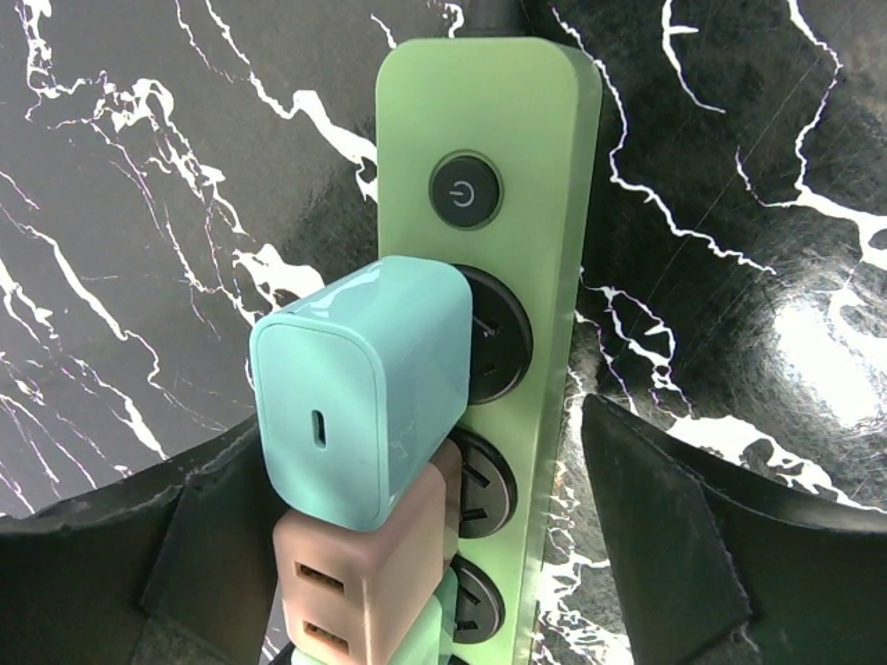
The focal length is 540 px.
Q: Which way along the left-right axis of the frame is the hand from the socket at x=488, y=478?
A. right B. left
A: B. left
Q: Seen in this image, does the gripper lie left or right of the teal plug at x=362, y=363?
A. left B. right
A: B. right
Q: The socket at x=488, y=478 is fixed in place. Closer to the camera or farther from it: which way does the teal plug at x=362, y=363 have to go to reach it?
A. farther B. closer
A: A. farther
Q: If the gripper moves 0.01 metres straight forward, do its fingertips overshoot the position level with the round power button at x=466, y=193?
A. No B. Yes
A: A. No
Q: Considering only the image's vertical axis, to reach the socket at x=488, y=478, which way does the round power button at x=466, y=193 need to move?
A. up B. down
A: B. down
Q: In the image, should the teal plug at x=362, y=363 move up or down to reach the round power button at x=466, y=193?
A. down B. up
A: B. up
